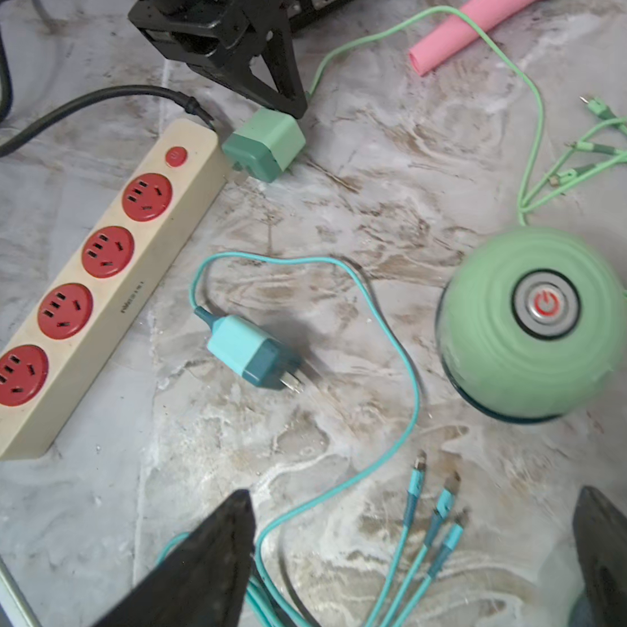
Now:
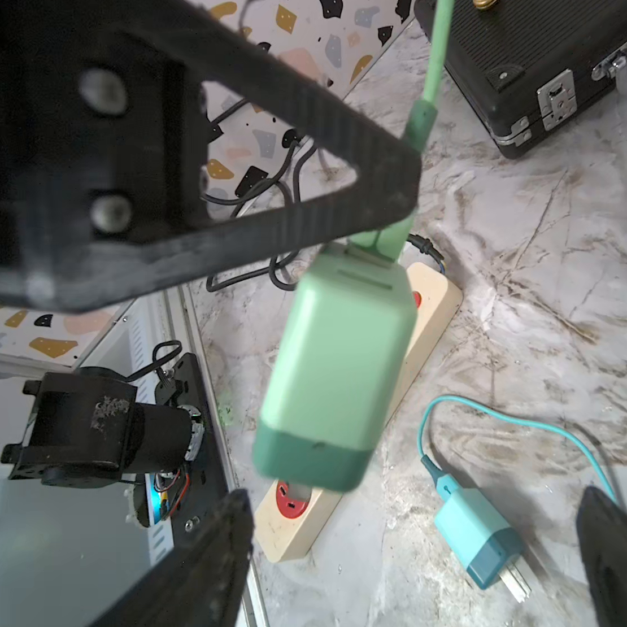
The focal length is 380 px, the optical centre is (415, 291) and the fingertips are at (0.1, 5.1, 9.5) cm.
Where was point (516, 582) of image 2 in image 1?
[294, 388]
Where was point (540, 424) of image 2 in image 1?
[314, 259]
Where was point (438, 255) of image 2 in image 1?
[207, 115]
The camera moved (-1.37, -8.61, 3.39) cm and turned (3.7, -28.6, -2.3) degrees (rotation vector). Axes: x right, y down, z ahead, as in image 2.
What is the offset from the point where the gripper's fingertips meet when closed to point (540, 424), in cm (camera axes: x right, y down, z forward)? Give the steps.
Match in image 1: (314, 259)
Lens distortion: small, but non-square pixels can throw off triangulation
Estimated depth ≈ 24.8 cm
Right of the camera ≈ 8.2 cm
Down from the camera ≈ 8.1 cm
From the fingertips = (right, down, depth) − fingertips = (8.2, 8.1, 24.8) − (0.1, 5.1, 9.5) = (8.1, 3.0, 15.3) cm
Between the fingers? no
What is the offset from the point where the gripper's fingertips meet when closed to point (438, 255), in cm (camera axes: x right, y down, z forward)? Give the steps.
Match in image 1: (207, 115)
Lens distortion: small, but non-square pixels can throw off triangulation
Estimated depth ≈ 32.6 cm
Right of the camera ≈ 1.9 cm
Down from the camera ≈ -2.9 cm
From the fingertips = (right, down, depth) − fingertips = (1.9, -2.9, 32.6) − (0.1, 5.1, 9.5) = (1.8, -8.0, 23.1) cm
Between the fingers? no
